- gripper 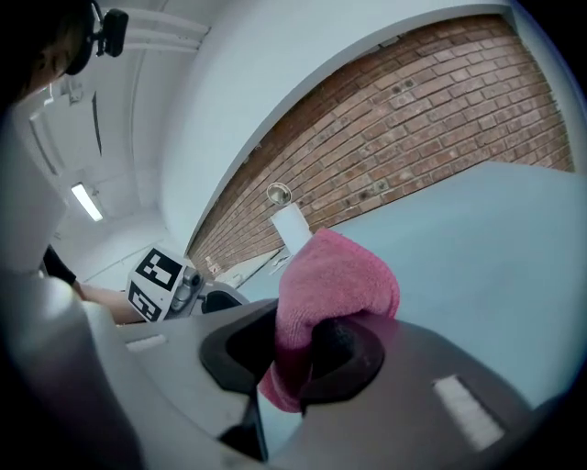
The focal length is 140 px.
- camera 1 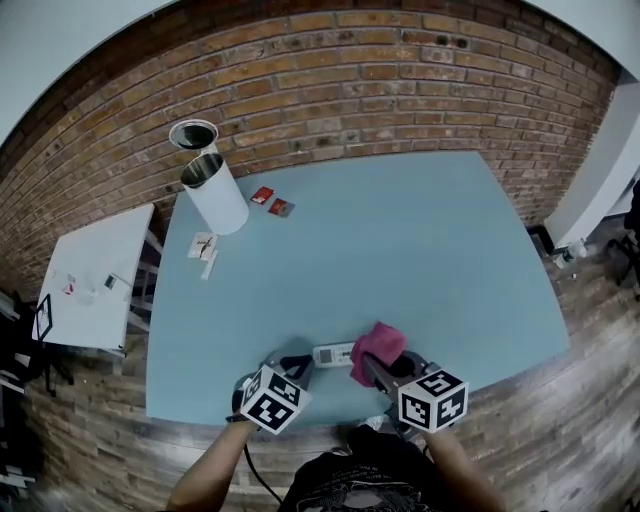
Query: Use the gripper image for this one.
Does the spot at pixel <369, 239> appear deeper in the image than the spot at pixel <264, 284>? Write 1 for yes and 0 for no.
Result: 0
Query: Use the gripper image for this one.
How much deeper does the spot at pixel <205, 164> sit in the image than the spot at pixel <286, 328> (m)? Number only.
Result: 0.888
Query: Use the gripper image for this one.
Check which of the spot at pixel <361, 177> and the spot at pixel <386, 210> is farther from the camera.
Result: spot at pixel <361, 177>
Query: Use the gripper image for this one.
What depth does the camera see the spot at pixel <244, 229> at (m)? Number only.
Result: 1.231
